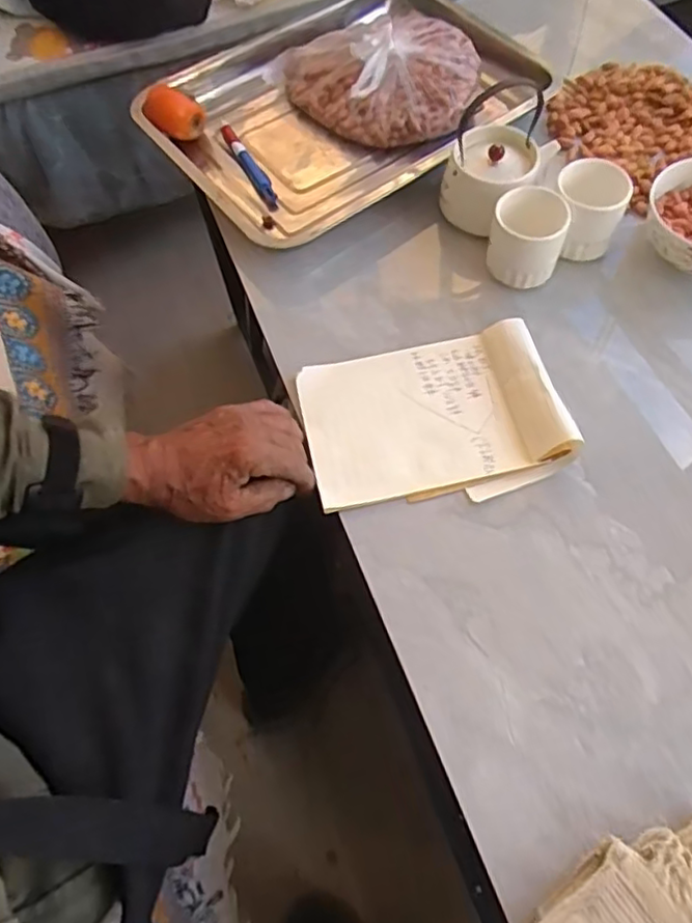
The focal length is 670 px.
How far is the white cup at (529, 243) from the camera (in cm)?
58.1
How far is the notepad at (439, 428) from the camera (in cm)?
53.3
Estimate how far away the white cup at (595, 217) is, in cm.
60.2
